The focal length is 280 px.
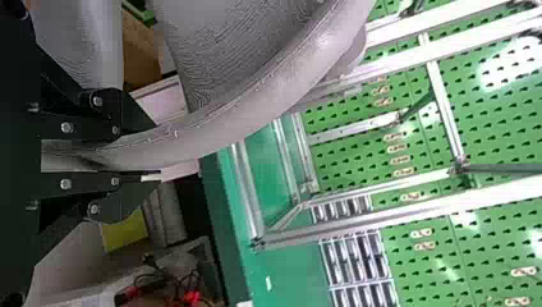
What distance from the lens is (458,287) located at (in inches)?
41.33

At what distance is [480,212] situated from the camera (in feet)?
3.427

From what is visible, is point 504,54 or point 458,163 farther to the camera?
point 504,54

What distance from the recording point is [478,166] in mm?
571

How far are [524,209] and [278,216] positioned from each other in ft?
3.337

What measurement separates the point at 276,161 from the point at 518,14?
1.713 feet

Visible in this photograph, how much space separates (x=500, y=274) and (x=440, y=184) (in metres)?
0.385

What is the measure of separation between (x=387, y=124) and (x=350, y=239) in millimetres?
478

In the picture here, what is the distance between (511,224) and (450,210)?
0.982 meters

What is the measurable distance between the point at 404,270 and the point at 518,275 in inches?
15.27

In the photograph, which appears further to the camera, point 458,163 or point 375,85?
point 375,85

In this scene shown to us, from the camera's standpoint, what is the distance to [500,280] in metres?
1.019

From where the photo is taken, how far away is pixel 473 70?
42.16 inches

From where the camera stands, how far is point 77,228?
3.226 ft

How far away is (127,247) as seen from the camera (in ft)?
3.826

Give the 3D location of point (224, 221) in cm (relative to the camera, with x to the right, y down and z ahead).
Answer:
(-6.2, 8.5, 35.8)

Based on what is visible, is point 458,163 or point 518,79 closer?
point 458,163

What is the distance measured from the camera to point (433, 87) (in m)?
0.684

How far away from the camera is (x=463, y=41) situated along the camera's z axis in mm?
335

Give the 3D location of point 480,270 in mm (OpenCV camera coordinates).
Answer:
(788, 435, 1035)

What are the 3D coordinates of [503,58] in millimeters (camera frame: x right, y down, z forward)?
(888, -377, 1050)
